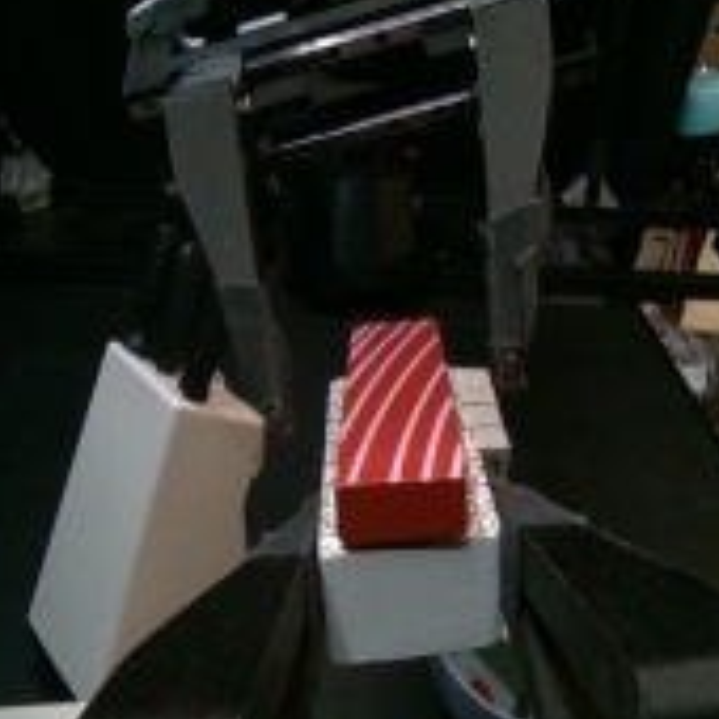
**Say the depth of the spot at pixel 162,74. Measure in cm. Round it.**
21

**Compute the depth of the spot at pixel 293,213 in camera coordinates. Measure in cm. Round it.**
68

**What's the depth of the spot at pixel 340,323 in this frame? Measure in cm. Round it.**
67

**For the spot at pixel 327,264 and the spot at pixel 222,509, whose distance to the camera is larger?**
spot at pixel 327,264

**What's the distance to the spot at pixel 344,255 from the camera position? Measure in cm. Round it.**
67

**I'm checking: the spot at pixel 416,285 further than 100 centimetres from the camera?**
nope

